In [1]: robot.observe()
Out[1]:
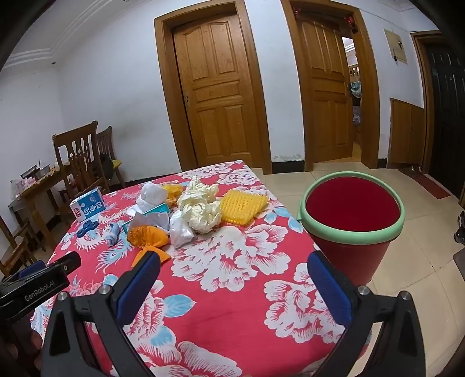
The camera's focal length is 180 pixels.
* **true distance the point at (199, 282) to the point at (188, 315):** 0.045 meters
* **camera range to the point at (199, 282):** 0.194 meters
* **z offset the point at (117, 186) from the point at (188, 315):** 1.927 meters
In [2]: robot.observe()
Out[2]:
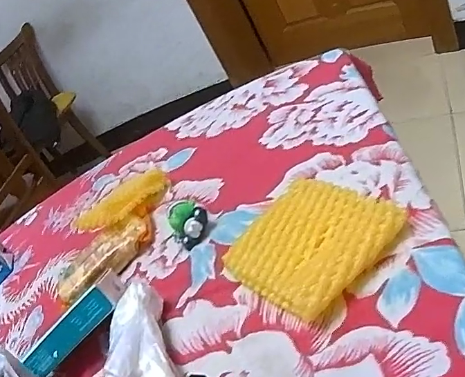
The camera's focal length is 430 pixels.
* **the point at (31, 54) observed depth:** 2.003 meters
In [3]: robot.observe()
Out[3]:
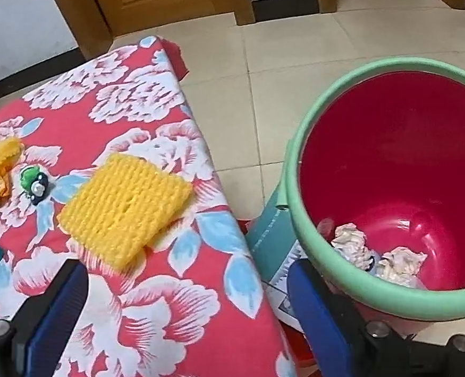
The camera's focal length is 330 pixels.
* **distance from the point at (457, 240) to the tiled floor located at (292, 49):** 1.180 meters
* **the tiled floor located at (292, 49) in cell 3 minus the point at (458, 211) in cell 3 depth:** 0.975 meters
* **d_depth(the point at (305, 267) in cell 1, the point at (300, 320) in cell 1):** 0.054 meters
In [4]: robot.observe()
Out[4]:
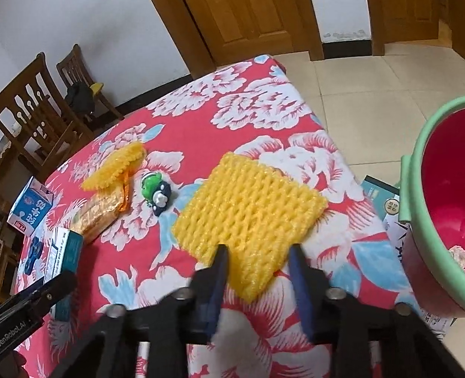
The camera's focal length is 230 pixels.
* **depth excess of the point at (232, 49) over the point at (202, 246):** 1.480 meters
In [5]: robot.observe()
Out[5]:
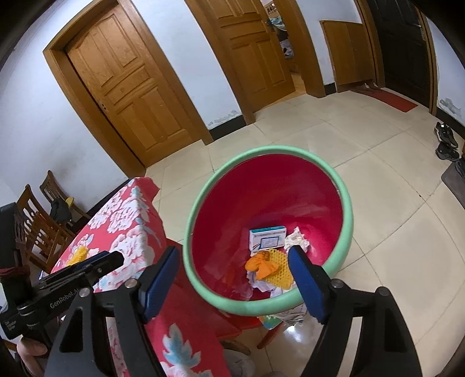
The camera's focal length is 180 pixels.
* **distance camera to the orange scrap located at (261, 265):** 0.359 meters
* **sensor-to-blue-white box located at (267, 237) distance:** 0.413 meters
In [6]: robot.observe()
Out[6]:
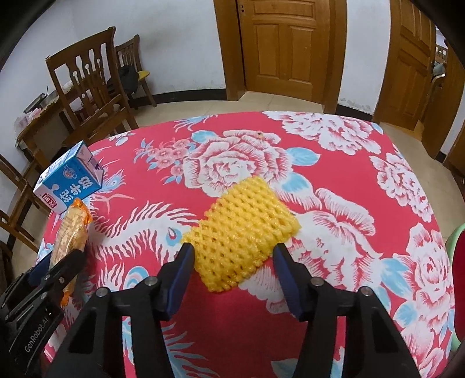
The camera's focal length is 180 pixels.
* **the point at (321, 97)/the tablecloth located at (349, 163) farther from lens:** the point at (321, 97)
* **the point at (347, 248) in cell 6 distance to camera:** 0.120 meters
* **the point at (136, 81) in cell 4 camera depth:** 1.727 meters
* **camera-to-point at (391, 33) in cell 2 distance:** 1.733 meters
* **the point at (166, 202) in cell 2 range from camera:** 0.361 meters
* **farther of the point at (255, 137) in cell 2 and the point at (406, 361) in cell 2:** the point at (255, 137) in cell 2
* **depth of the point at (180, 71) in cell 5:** 1.140 meters
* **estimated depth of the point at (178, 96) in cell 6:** 1.589 meters
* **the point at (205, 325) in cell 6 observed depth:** 0.101 meters
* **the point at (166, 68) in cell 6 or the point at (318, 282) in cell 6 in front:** the point at (318, 282) in cell 6
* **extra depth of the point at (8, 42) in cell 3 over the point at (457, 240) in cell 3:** 1.110 meters
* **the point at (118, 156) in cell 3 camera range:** 0.245 meters
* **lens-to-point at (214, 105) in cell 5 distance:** 1.426 meters
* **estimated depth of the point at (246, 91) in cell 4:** 0.262 meters
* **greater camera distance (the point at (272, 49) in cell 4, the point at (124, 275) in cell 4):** the point at (272, 49) in cell 4
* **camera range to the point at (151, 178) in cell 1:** 2.041 meters
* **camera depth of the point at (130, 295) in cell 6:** 0.063 meters
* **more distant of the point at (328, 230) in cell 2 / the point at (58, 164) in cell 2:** the point at (58, 164) in cell 2
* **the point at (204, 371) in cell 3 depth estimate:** 0.151 meters
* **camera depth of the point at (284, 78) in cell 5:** 1.701 meters
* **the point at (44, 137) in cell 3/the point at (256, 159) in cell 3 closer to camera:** the point at (44, 137) in cell 3
